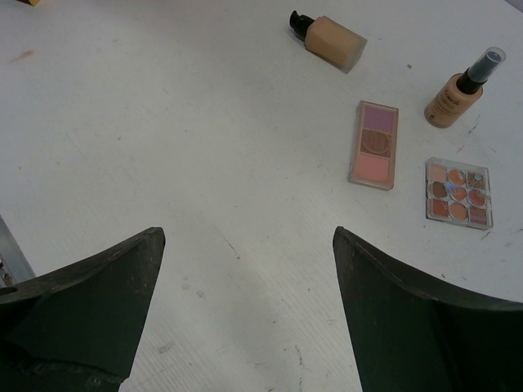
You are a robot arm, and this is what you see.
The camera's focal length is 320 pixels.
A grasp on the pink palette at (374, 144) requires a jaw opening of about 4.4 cm.
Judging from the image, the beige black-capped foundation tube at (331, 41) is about 10.1 cm long.
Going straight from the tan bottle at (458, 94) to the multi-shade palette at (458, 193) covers 10.4 cm.
